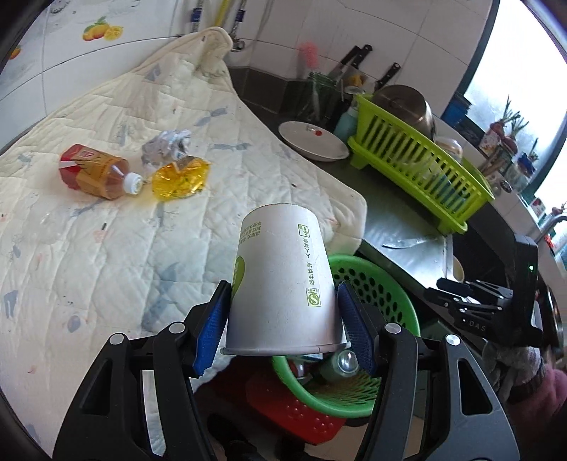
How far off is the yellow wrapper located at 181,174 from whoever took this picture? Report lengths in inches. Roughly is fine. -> Depth: 11 in.
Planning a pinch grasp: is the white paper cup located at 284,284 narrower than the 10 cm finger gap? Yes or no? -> Yes
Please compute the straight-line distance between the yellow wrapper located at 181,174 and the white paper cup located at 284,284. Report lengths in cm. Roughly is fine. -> That's roughly 25 cm.
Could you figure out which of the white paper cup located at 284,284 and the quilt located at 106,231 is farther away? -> The quilt, it's more distant.
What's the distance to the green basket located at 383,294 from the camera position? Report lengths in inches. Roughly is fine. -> Approximately 15 in.
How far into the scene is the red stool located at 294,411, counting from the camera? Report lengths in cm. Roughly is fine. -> I'd say 37 cm.
